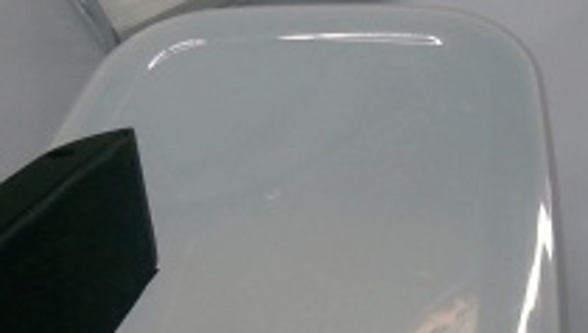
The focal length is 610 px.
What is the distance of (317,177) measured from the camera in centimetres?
20.9

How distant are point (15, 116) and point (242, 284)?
0.132 m

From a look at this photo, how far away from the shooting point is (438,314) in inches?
6.71

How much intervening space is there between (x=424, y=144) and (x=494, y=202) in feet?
0.108

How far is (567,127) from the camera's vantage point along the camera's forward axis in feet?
0.669

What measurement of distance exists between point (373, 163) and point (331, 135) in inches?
0.72

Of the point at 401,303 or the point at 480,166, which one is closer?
the point at 401,303

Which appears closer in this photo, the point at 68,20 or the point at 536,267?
the point at 536,267

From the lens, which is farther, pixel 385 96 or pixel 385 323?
pixel 385 96

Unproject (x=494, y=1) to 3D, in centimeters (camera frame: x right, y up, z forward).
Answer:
(8.7, 7.2, 25.4)

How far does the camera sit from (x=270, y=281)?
18.9 centimetres

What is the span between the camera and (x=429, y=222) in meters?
0.190

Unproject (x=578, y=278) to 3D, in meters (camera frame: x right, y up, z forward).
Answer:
(0.083, -0.033, 0.168)

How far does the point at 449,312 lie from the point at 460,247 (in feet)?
0.072

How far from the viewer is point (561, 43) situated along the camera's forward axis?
9.10 inches

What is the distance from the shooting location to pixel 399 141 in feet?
0.687

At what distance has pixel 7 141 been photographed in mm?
254

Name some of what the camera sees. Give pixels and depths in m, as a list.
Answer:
- white box (323, 256): 0.191 m
